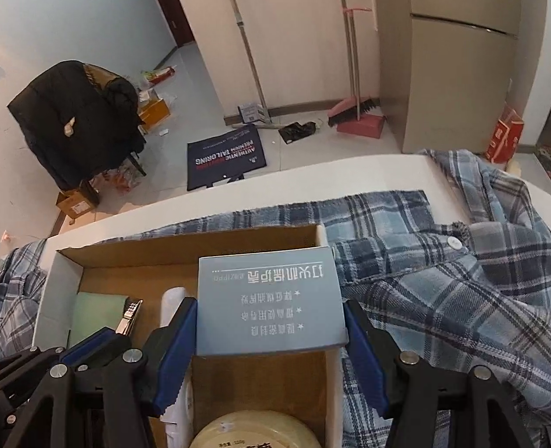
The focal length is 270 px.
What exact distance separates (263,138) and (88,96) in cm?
96.5

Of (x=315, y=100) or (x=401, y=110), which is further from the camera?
(x=315, y=100)

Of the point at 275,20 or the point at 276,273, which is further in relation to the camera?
the point at 275,20

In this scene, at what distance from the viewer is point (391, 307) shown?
0.502 ft

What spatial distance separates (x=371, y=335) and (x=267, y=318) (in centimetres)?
4.2

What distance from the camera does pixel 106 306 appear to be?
187mm

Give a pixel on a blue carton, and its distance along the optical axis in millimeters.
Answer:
(269, 305), 108 millimeters

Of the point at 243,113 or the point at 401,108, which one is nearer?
the point at 401,108

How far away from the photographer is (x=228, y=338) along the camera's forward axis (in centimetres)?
10.1

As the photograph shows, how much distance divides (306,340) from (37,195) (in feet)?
6.593

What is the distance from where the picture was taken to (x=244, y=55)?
1.222 m

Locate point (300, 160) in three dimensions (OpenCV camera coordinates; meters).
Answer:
(0.123, -0.309, 1.299)

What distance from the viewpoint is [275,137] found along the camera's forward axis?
1.450 meters

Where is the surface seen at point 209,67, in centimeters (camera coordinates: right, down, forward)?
(-36.2, -87.2, 129.5)

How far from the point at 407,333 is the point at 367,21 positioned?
4.675ft

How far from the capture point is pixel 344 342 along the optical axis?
99 millimetres

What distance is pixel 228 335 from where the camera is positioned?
0.102 m

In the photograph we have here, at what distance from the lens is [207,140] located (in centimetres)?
155.8
